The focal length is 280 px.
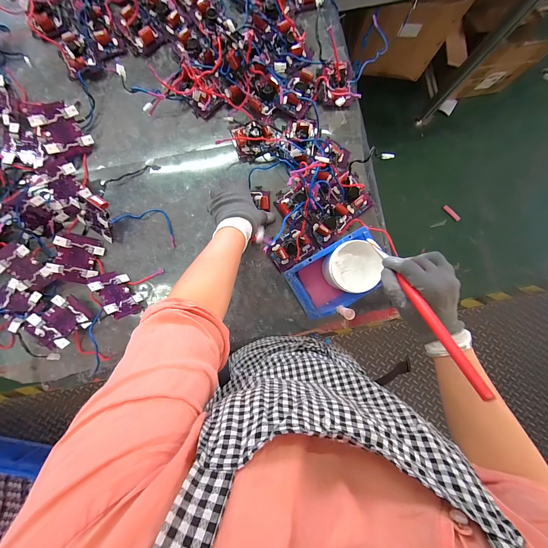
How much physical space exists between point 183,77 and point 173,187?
8.63 inches

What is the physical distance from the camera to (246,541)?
0.489ft

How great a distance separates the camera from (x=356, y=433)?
0.704ft

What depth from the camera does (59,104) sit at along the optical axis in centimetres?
54.6

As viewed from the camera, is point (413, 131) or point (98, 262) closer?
point (98, 262)

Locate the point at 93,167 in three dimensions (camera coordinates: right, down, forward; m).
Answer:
(-0.397, -0.233, 0.612)

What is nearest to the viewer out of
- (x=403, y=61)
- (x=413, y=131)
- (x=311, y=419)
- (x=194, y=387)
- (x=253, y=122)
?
(x=311, y=419)

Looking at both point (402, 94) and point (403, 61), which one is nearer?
point (403, 61)

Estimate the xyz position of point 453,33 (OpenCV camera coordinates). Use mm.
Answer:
(726, -971, 1125)

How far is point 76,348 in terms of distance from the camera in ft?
1.95

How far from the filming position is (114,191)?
61.1 centimetres

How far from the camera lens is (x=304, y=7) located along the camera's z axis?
60.0 centimetres

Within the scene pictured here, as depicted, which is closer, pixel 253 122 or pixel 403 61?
pixel 253 122

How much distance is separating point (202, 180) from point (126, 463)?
1.791 ft

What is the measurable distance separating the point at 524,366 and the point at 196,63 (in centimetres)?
183.0

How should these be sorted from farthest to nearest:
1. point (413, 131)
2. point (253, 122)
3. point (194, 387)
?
point (413, 131) → point (253, 122) → point (194, 387)

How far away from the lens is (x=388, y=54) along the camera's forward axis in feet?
3.60

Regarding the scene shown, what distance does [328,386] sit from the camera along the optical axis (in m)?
0.33

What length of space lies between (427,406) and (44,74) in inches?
37.20

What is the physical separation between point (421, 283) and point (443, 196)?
1.25 meters

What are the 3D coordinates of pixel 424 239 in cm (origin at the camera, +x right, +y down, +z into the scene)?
(74.4, -17.1, 137.5)

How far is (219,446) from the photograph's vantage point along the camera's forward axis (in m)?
0.20

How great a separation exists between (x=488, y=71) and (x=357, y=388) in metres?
1.55
